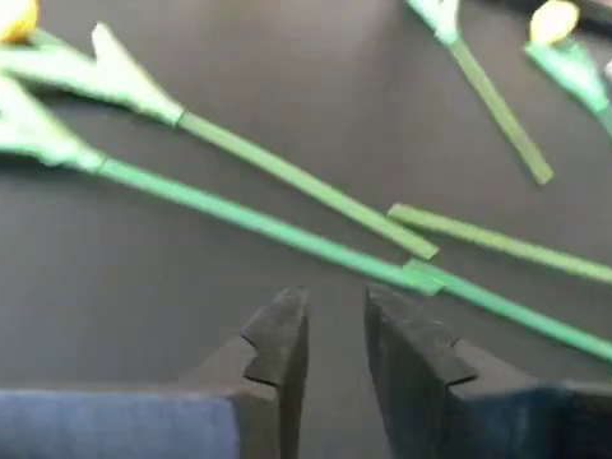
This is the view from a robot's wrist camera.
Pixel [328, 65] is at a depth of 33.2 cm.
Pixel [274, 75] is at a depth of 30.7 cm.
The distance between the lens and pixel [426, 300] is 20.6 cm.
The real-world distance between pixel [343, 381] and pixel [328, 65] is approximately 25.3 cm.
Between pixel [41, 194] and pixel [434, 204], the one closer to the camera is pixel [41, 194].
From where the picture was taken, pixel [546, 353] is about 20.1 cm away.
